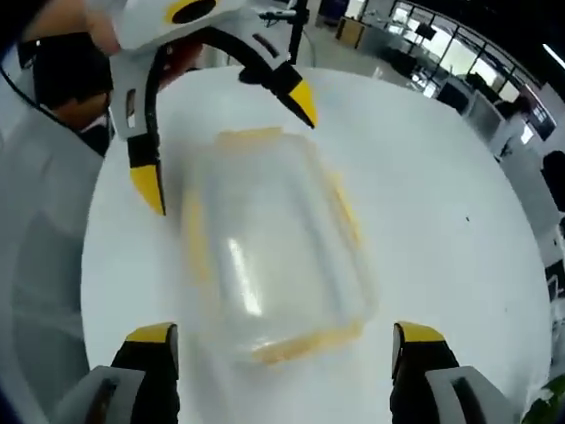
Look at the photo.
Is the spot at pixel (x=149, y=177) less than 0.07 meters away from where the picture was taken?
No

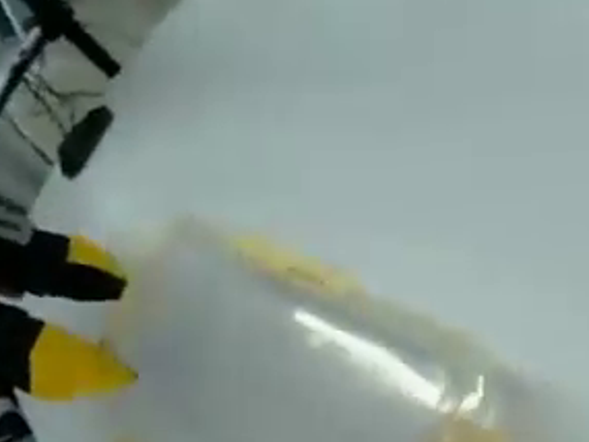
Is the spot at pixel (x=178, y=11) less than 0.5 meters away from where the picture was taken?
No

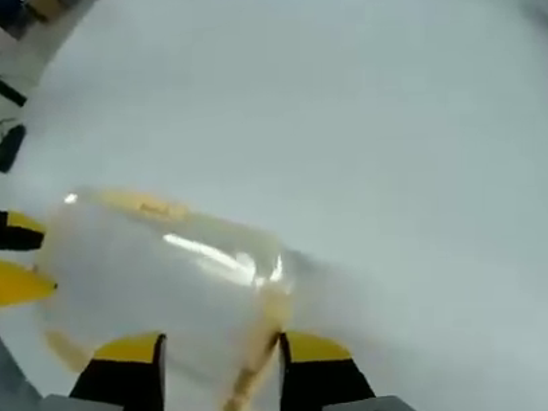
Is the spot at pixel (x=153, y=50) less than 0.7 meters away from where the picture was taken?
Yes

